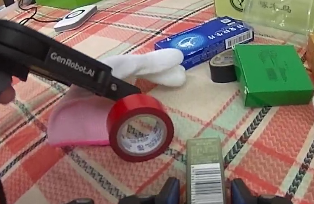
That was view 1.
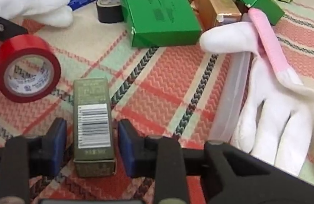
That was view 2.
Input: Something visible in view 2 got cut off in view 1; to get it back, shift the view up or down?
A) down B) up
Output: A
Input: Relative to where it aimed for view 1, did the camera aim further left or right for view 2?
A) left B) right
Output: B
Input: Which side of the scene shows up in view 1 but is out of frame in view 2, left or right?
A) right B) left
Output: B
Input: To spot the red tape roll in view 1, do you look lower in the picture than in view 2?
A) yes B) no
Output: A
